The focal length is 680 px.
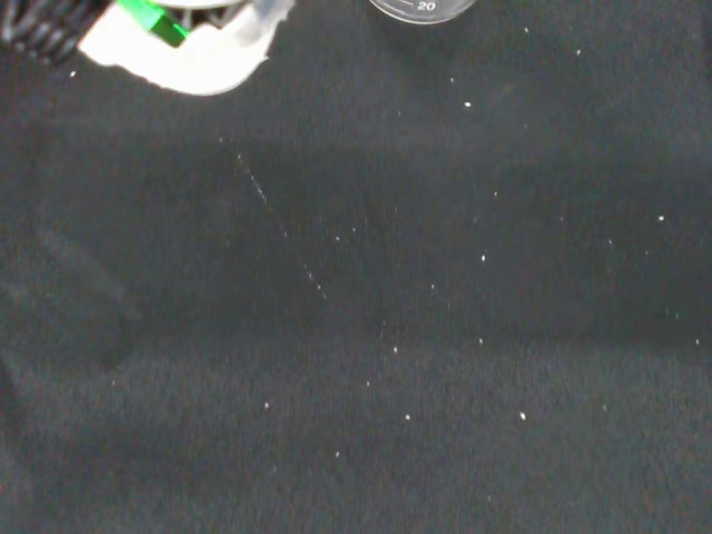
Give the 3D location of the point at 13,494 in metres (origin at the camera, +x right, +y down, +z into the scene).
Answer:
(-0.096, 0.063, 0.190)

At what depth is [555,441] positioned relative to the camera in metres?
0.211

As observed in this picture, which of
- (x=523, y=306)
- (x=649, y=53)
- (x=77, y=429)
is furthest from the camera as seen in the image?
(x=649, y=53)

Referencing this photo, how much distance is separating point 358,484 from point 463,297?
0.065m

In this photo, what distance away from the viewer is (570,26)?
0.237m

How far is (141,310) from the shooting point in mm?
203

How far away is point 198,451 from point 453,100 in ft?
0.449

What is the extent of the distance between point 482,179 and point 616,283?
5.5cm

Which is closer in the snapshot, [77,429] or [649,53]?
[77,429]

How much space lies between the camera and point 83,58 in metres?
0.214

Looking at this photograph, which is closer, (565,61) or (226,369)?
(226,369)

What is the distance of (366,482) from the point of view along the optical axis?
0.662 feet

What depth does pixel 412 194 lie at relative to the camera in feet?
0.719

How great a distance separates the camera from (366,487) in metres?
0.202

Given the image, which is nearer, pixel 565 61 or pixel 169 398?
pixel 169 398

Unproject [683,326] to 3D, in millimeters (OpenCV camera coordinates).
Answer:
(105, 19, 222)

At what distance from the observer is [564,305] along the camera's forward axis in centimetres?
21.9

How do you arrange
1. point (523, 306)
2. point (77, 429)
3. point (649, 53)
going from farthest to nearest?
point (649, 53), point (523, 306), point (77, 429)

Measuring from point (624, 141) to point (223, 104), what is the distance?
0.440 feet

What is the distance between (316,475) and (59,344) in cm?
8.4

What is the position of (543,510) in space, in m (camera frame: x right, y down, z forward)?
(0.056, 0.073, 0.207)

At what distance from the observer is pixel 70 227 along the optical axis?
20.5cm

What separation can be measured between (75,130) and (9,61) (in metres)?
0.030
